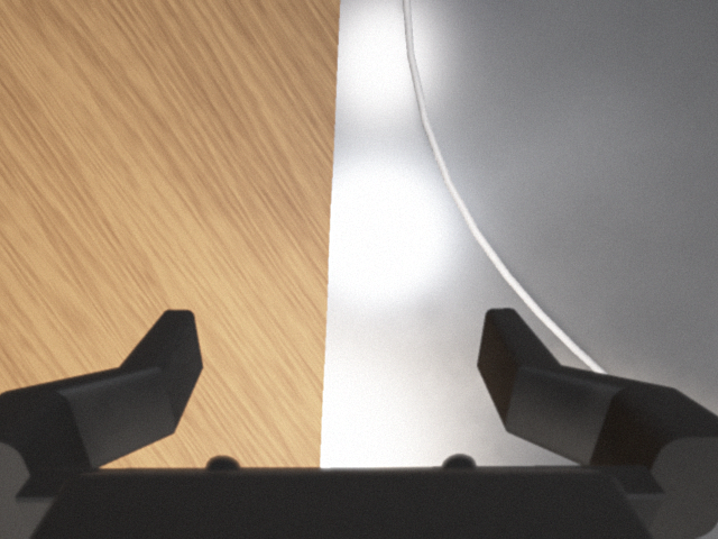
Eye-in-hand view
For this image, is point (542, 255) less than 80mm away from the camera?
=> No
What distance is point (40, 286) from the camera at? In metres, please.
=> About 0.177m
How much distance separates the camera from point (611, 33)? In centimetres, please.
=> About 18.2cm
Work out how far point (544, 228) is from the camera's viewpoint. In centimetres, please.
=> About 18.5cm
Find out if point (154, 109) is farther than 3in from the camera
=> Yes
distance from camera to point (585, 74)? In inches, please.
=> About 7.2in
